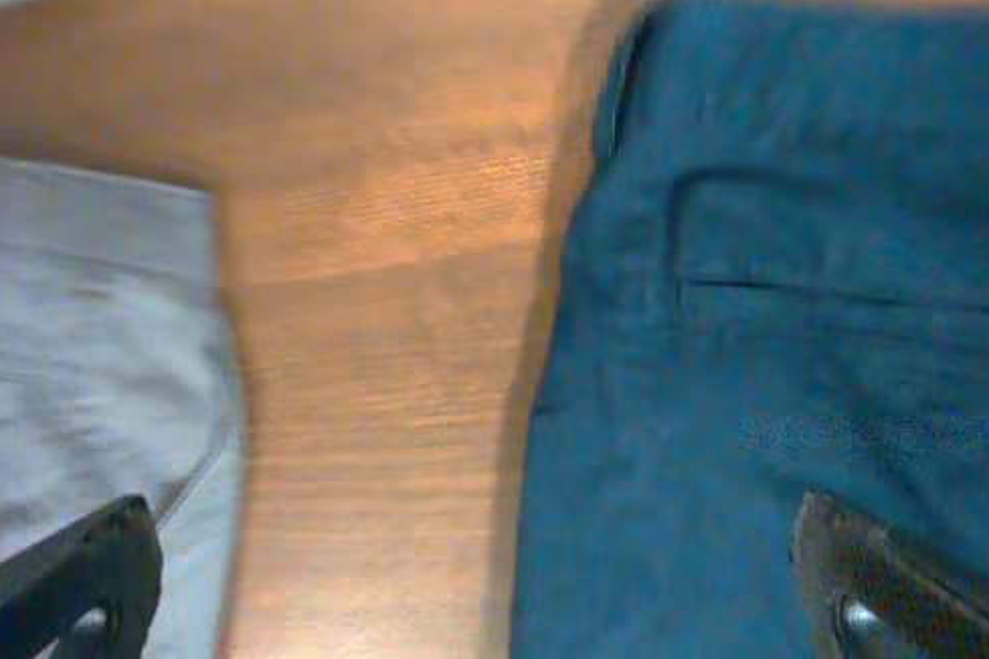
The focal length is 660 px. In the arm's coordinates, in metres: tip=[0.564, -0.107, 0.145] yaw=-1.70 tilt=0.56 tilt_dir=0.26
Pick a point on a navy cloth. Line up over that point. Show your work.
Navy cloth: at (840, 312)
Going straight down, the gripper lands at: (571, 414)
Error right in the picture ≈ 0.089 m
Error up in the picture ≈ 0.037 m
Picture right, in the arm's axes = (cos(yaw), sin(yaw)) = (cos(-1.70), sin(-1.70)) = (-0.129, -0.992)
Picture up, in the arm's axes = (-sin(yaw), cos(yaw)) = (0.992, -0.129)
Move = error right · picture right + error up · picture up = 0.089 · (-0.129, -0.992) + 0.037 · (0.992, -0.129) = (0.025, -0.093) m
Target = tip + move = (0.564, -0.107) + (0.025, -0.093) = (0.589, -0.200) m
Distance to move = √(0.025² + (-0.093)²) = 0.096 m
Lined up before the move (within 0.02 m)? 0.096 ≥ 0.02, so no
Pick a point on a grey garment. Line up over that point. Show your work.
Grey garment: at (37, 387)
Going straight down, the gripper lands at: (571, 414)
Error right in the picture ≈ -0.216 m
Error up in the picture ≈ 0.005 m
Picture right, in the arm's axes = (cos(yaw), sin(yaw)) = (cos(-1.70), sin(-1.70)) = (-0.129, -0.992)
Picture up, in the arm's axes = (-sin(yaw), cos(yaw)) = (0.992, -0.129)
Move = error right · picture right + error up · picture up = -0.216 · (-0.129, -0.992) + 0.005 · (0.992, -0.129) = (0.033, 0.214) m
Target = tip + move = (0.564, -0.107) + (0.033, 0.214) = (0.597, 0.107) m
Distance to move = √(0.033² + 0.214²) = 0.217 m
Lined up before the move (within 0.02 m)? 0.217 ≥ 0.02, so no
